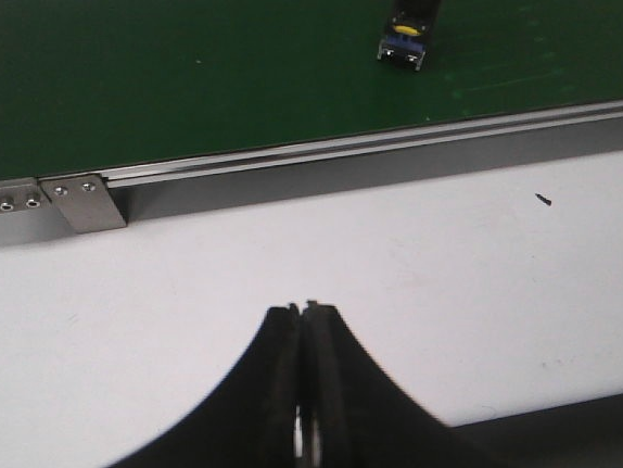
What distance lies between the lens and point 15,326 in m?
0.339

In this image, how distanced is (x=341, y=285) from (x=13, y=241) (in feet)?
0.741

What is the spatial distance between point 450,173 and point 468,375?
5.92 inches

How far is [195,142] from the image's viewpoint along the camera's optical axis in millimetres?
323

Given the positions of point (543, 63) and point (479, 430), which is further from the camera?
point (543, 63)

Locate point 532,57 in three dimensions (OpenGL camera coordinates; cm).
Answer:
(15.2, 12.2, -37.0)

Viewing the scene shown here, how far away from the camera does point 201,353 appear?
0.339 m

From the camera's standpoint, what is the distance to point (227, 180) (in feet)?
1.292

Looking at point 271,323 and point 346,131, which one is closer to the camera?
point 271,323

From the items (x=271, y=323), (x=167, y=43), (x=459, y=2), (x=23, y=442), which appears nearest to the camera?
(x=271, y=323)

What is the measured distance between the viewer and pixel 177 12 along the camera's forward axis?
36.6cm

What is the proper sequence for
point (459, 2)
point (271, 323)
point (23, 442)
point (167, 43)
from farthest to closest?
point (459, 2)
point (167, 43)
point (23, 442)
point (271, 323)

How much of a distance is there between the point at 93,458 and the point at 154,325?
8.2cm

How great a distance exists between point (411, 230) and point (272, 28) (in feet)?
0.566

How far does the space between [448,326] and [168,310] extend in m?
0.185

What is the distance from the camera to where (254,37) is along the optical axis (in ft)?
1.188

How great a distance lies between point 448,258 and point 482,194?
0.061m

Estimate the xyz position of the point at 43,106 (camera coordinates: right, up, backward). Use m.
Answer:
(-0.166, 0.079, -0.328)

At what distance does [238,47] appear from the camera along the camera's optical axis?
0.358 m

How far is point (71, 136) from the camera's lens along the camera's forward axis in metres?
0.319

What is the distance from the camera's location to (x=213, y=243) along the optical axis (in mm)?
371

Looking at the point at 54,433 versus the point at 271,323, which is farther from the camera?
the point at 54,433

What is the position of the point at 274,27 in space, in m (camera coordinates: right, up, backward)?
(-0.026, 0.143, -0.367)
